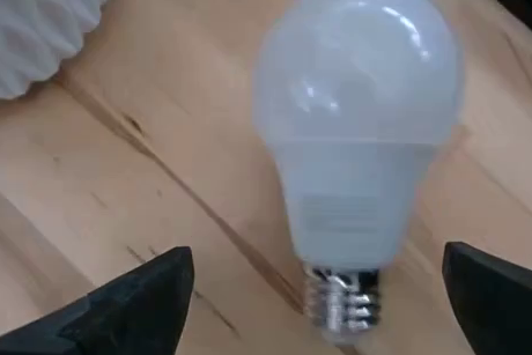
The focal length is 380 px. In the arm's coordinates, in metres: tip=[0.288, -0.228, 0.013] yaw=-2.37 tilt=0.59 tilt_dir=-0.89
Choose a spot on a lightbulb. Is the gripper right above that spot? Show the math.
Lightbulb: at (354, 146)
Going straight down, the gripper lands at: (319, 264)
Gap right in the picture ~ 0.007 m
Gap up in the picture ~ 0.028 m
Picture right, in the arm's axes = (cos(yaw), sin(yaw)) = (cos(-2.37), sin(-2.37)) = (-0.717, -0.697)
Picture up, in the arm's axes = (-sin(yaw), cos(yaw)) = (0.697, -0.717)
Move = gap right * picture right + gap up * picture up = 0.007 * (-0.717, -0.697) + 0.028 * (0.697, -0.717) = (0.014, -0.025) m
Goal = tip + move = (0.288, -0.228) + (0.014, -0.025) = (0.302, -0.253) m
Distance to move = sqrt(0.014**2 + (-0.025)**2) = 0.029 m
Lined up (within 0.02 m)? 0.029 >= 0.02, so no
